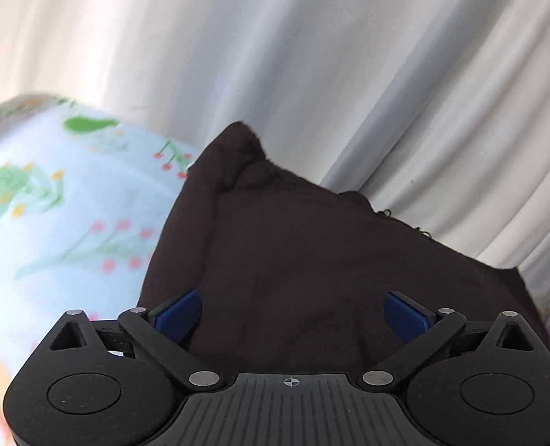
How far from the floral sheet at column 54, row 207 is the white curtain at column 329, row 62? A rough figure will do.
=> About 396 mm.
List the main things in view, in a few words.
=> dark brown cloth, floral sheet, pale curtain, black gripper with blue pads
Can you tell me which is farther away, the floral sheet at column 54, row 207 or point column 447, row 419?
=> That's the floral sheet at column 54, row 207.
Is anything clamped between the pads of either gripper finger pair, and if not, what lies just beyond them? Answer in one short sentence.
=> Nothing is visibly clamped, and a dark brown cloth lies just beyond the gripper.
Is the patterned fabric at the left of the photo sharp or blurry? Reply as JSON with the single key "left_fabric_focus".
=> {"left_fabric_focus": "blurry"}
Along the viewing direction, how far away is the white curtain at column 329, row 62? A rough figure will do.
=> Approximately 383 mm.
